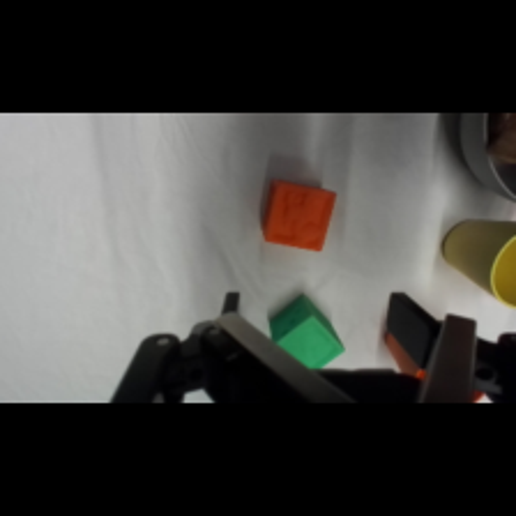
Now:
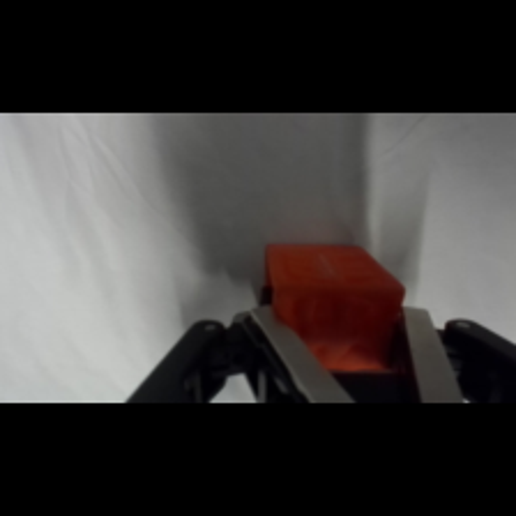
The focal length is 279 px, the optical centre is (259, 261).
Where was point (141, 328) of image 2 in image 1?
[182, 227]
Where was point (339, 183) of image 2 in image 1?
[300, 153]
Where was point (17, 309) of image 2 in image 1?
[112, 207]
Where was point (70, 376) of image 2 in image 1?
[132, 256]
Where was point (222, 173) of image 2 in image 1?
[240, 141]
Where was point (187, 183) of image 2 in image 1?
[222, 144]
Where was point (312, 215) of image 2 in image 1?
[285, 169]
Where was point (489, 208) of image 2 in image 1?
[377, 176]
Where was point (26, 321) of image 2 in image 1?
[115, 215]
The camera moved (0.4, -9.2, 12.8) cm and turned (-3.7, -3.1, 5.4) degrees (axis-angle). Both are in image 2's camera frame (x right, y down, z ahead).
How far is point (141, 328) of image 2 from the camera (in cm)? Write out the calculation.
In image 1: (182, 227)
Lens distortion: small
Without the rotation = (182, 227) rotated by (3.7, 3.1, -5.4) degrees = (194, 216)
Disparity in y = 216 − 328 = -112 px
Pixels from centre = 216 − 261 = -45 px
Depth = (focal length × move down − pixels from centre × move ahead) / disparity = (279 × (-9.2) − (-45) × 12.8) / (-112) = (-2566.8 − (-576)) / (-112) = -1990.8 / (-112) = 17.8 cm
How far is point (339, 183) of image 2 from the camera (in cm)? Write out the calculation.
In image 1: (300, 153)
Lens distortion: small
Without the rotation = (300, 153) rotated by (3.7, 3.1, -5.4) degrees = (305, 126)
Disparity in y = 126 − 183 = -57 px
Pixels from centre = 126 − 261 = -135 px
Depth = (focal length × move down − pixels from centre × move ahead) / disparity = (279 × (-9.2) − (-135) × 12.8) / (-57) = (-2566.8 − (-1728)) / (-57) = -838.8 / (-57) = 14.7 cm
